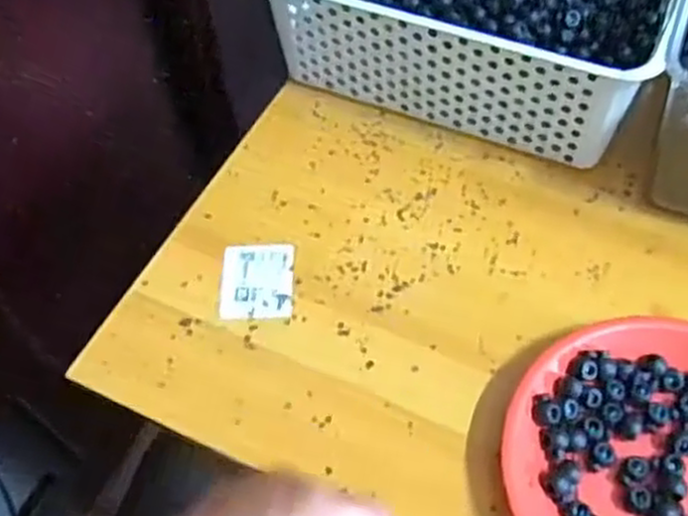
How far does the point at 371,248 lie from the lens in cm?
55.2

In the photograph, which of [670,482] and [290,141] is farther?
[290,141]

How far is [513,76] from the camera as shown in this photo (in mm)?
528

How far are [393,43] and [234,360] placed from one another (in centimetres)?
25.6

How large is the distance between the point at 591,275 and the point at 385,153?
0.607 feet

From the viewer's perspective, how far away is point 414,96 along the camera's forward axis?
591 mm

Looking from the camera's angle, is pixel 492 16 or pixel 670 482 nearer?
pixel 670 482

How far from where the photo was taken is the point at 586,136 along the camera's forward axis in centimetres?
54.5

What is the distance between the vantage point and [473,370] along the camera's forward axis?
0.494 meters

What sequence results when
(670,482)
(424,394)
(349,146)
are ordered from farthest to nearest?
(349,146), (424,394), (670,482)

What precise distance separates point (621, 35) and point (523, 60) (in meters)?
0.120

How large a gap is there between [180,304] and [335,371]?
122 millimetres

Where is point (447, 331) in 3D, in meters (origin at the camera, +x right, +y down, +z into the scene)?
(0.070, 0.050, 0.512)

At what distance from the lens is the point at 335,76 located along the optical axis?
0.615 m

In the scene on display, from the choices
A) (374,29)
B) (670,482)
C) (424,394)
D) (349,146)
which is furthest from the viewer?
(349,146)

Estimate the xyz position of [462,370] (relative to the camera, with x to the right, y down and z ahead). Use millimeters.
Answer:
(78, 74, 495)

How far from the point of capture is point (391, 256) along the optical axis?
0.547 metres

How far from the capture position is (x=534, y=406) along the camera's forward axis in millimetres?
456

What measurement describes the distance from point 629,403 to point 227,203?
1.041 ft

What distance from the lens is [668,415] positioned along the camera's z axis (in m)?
0.460

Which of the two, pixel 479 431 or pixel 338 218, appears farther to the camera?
pixel 338 218

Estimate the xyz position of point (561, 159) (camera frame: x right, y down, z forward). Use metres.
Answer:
(0.166, -0.075, 0.573)

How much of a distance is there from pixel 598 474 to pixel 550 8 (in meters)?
0.342
